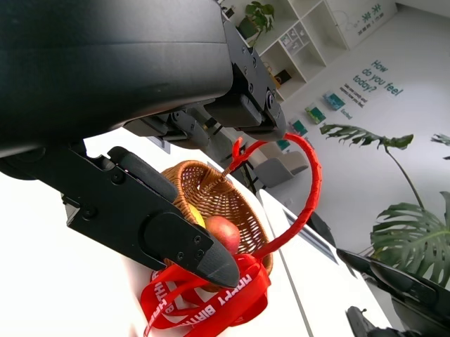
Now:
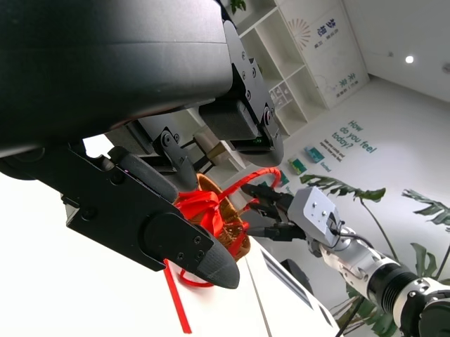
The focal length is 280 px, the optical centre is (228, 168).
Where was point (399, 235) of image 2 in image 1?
[427, 183]
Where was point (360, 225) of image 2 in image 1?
[383, 173]
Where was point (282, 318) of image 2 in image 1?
[309, 281]
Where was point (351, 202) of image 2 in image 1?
[374, 151]
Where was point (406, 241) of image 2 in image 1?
[434, 189]
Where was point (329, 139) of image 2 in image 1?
[350, 83]
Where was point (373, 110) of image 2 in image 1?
[399, 47]
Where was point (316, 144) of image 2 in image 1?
[336, 89]
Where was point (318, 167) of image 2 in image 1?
[338, 114]
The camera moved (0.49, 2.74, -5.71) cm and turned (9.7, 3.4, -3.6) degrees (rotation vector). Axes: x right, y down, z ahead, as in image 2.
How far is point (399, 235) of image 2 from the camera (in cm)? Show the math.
In image 1: (427, 183)
Lens distortion: small
Corrected for the turn = (427, 183) rotated by (-9.7, -3.4, 3.6) degrees = (405, 242)
Shift in y = 242 - 235 = 7 px, too small to triangulate
Depth by eye ≈ 257.6 cm
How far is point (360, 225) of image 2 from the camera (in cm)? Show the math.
In image 1: (383, 173)
Lens distortion: small
Corrected for the turn = (383, 173) rotated by (-9.7, -3.4, 3.6) degrees = (363, 229)
Shift in y = 229 - 225 = 4 px, too small to triangulate
Depth by eye ≈ 284.0 cm
